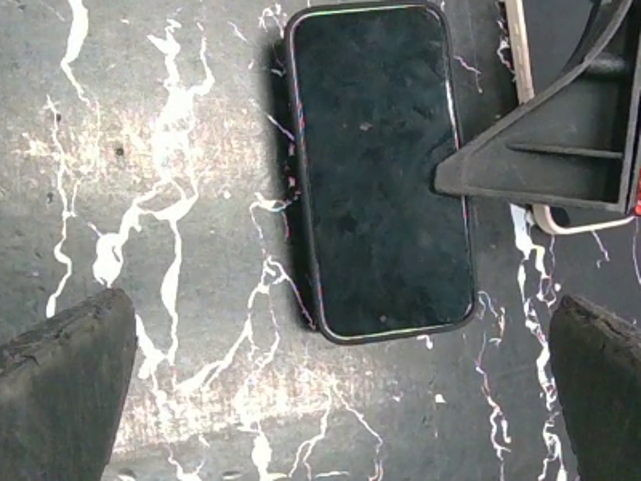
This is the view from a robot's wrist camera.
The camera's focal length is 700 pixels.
Operator: Looking at this photo, what's the depth of the pink-rimmed phone at (558, 12) in centimeters? A rough figure will do. Return JSON.
Robot: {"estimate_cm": 38}
Operator: Estimate the camera's range to the spot at pixel (305, 364). Use centimeters. A rough figure will do. Return JSON.
Robot: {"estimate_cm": 33}
Operator: does the spot at pixel (13, 222) sit further than 43 cm away from the lens
Return JSON.
Robot: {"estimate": false}
Operator: Which one is farther, camera-wise: the spot at pixel (465, 276) or the spot at pixel (529, 401)? Return JSON.
Robot: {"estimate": "spot at pixel (529, 401)"}
Operator: distance camera the spot at pixel (117, 47)
Use centimeters. A rough figure will do. Return JSON.
Robot: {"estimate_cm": 29}
Operator: What's the distance to the spot at pixel (24, 436) from the camera position in centimeters? A rough figure will do. Return JSON.
Robot: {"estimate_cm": 10}
